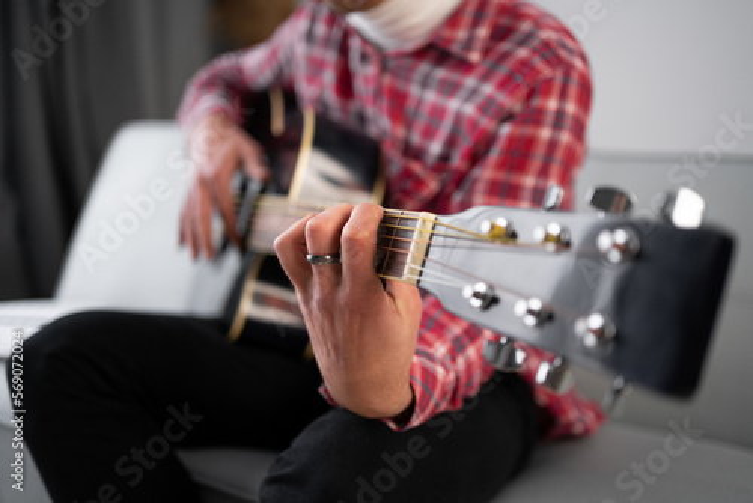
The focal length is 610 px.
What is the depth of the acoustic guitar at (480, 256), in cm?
39.9
